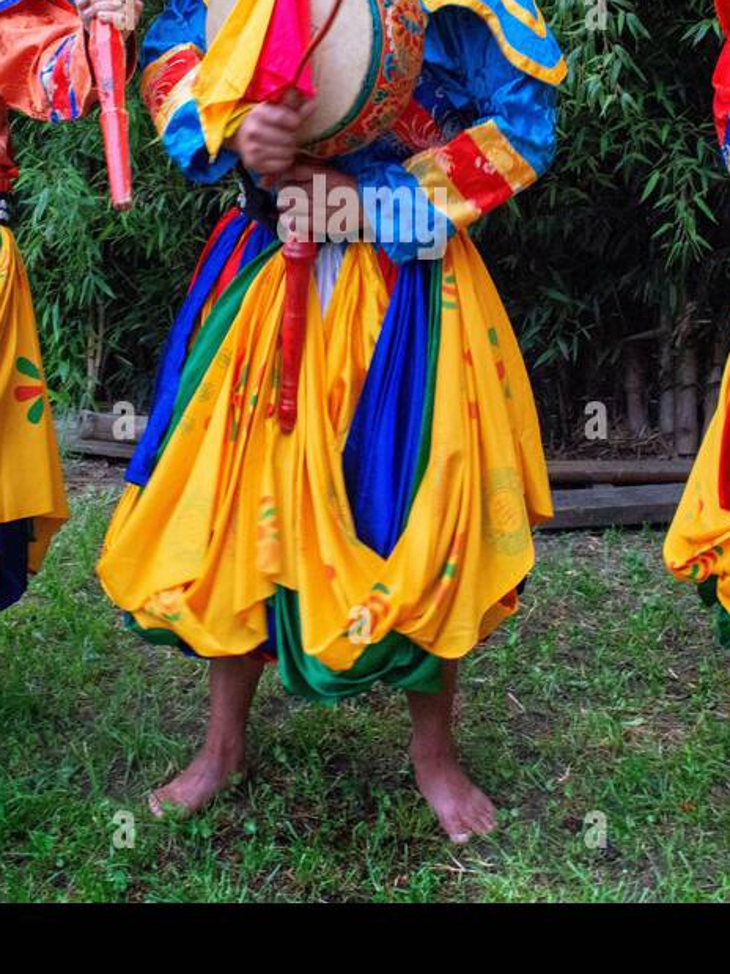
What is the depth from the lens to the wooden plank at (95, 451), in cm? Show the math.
Edges: (64, 445), (132, 453)
Actual span across the view ≈ 21.3 cm
Span in the image = √((132 - 64)² + (453 - 445)²) = 68 px
Focal length ≈ 1580 px
Depth = focal length × actual span / span in the image = 1580 × 21.3 / 68 = 494.9 cm
